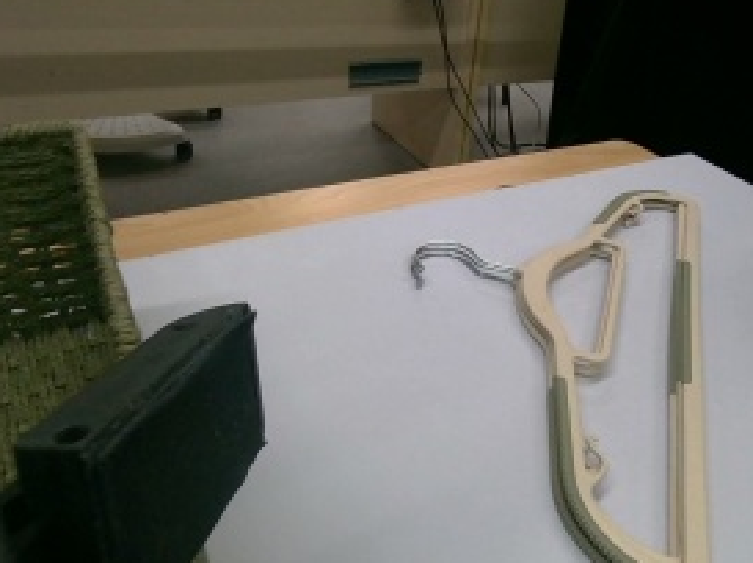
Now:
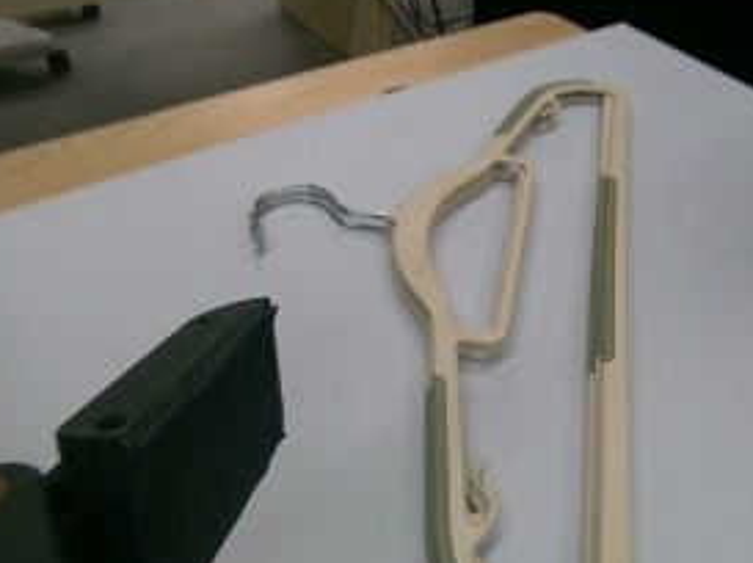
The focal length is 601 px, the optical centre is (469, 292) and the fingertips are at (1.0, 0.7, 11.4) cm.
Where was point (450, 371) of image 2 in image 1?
[570, 375]
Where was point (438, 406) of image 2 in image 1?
[562, 396]
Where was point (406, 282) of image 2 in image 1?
[532, 315]
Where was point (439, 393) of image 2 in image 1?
[562, 388]
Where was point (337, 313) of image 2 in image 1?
[479, 332]
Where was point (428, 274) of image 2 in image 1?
[550, 311]
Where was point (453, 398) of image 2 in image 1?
[573, 392]
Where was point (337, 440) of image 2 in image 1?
[484, 413]
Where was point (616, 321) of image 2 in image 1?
[693, 357]
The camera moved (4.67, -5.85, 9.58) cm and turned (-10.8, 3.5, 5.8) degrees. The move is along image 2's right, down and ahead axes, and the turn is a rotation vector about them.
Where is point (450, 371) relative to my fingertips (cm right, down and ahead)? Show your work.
Same point in image 1: (570, 375)
Lens distortion: small
With the camera's turn undone = (570, 375) rotated by (10.8, -3.5, -5.8) degrees = (534, 252)
Disparity in y = 252 - 371 = -119 px
Pixels from centre = 252 - 292 = -40 px
Depth = (focal length * move down - pixels from centre * move ahead) / disparity = (601 * (-5.85) - (-40) * 9.58) / (-119) = (-3515.85 - (-383.2)) / (-119) = -3132.65 / (-119) = 26.3 cm
Right of the camera = (x - centre x) * depth / focal length = (450 - 469) * 26.3 / 601 = -0.8 cm
Down from the camera = (y - centre y) * depth / focal length = (371 - 292) * 26.3 / 601 = 3.5 cm
Offset = (right, down, depth) - fingertips = (-0.8, 3.5, 26.3) - (1.0, 0.7, 11.4) = (-1.8, 2.8, 14.9) cm
If I closed now, would that point be between the fingertips? no
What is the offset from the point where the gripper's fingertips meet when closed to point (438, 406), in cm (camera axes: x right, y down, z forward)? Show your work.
Same point in image 1: (562, 396)
Lens distortion: small
With the camera's turn undone = (562, 396) rotated by (10.8, -3.5, -5.8) degrees = (528, 274)
Disparity in y = 274 - 406 = -132 px
Pixels from centre = 274 - 292 = -18 px
Depth = (focal length * move down - pixels from centre * move ahead) / disparity = (601 * (-5.85) - (-18) * 9.58) / (-132) = (-3515.85 - (-172.44)) / (-132) = -3343.41 / (-132) = 25.3 cm
Right of the camera = (x - centre x) * depth / focal length = (438 - 469) * 25.3 / 601 = -1.3 cm
Down from the camera = (y - centre y) * depth / focal length = (406 - 292) * 25.3 / 601 = 4.8 cm
Offset = (right, down, depth) - fingertips = (-1.3, 4.8, 25.3) - (1.0, 0.7, 11.4) = (-2.3, 4.1, 13.9) cm
If I closed now, would that point be between the fingertips? no
